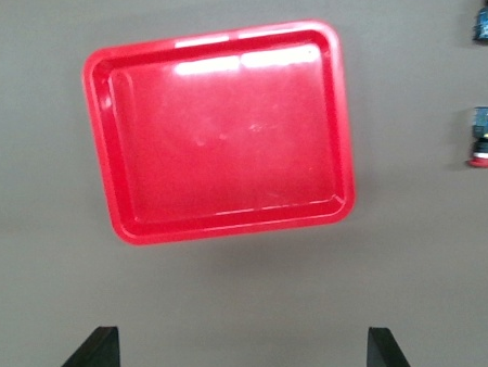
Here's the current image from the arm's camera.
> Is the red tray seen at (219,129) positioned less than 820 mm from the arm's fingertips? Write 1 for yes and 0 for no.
1
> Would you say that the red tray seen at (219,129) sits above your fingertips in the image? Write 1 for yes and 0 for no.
1
